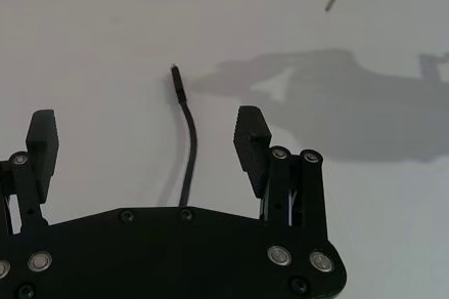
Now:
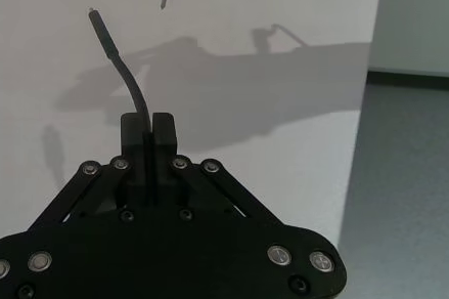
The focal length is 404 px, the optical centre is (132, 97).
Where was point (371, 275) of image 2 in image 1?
out of view
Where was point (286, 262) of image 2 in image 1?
on the gripper
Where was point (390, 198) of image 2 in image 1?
out of view
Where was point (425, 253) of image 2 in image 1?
out of view
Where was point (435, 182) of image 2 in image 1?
out of view
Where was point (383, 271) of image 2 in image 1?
out of view
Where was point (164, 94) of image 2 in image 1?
[308, 98]
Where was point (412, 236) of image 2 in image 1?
out of view
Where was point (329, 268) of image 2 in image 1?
on the gripper
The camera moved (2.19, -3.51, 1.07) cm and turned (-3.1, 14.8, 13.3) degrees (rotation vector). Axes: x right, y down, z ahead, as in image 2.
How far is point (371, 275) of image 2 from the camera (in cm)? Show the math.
Same point in image 1: out of view, so can't triangulate
Estimated depth ≈ 95.7 cm
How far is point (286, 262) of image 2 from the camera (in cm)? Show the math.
Same point in image 1: it moves with the camera, so can't triangulate
Estimated depth ≈ 9.9 cm
